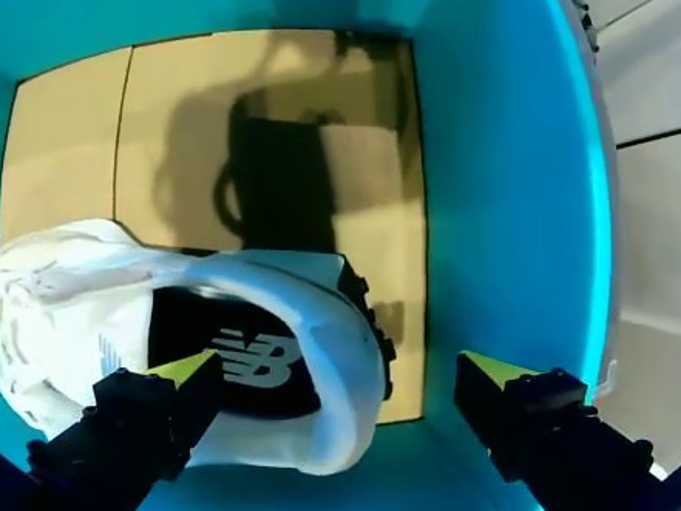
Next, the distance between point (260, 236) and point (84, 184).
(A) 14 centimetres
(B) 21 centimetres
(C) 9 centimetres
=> A
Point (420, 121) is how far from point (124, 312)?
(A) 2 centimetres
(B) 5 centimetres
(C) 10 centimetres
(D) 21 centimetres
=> D
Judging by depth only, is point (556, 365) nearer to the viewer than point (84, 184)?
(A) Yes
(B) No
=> A
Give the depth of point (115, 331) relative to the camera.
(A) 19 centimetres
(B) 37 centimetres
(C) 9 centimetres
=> C
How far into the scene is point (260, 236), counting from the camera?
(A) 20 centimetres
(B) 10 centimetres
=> A
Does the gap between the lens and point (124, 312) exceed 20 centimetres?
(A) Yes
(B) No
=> B
